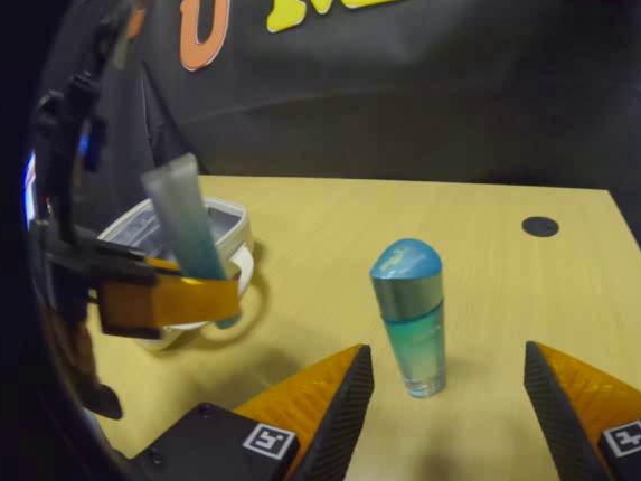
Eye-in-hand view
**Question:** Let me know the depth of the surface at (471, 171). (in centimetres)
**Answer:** 66 centimetres or so.

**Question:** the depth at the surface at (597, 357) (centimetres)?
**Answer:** About 26 centimetres from the camera.

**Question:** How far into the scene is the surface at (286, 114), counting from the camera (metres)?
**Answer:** Roughly 0.78 metres from the viewpoint.

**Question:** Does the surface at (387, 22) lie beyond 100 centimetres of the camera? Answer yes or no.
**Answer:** no

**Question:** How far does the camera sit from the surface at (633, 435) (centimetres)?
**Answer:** Roughly 5 centimetres.

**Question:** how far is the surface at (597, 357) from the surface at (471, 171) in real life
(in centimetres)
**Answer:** Roughly 49 centimetres.

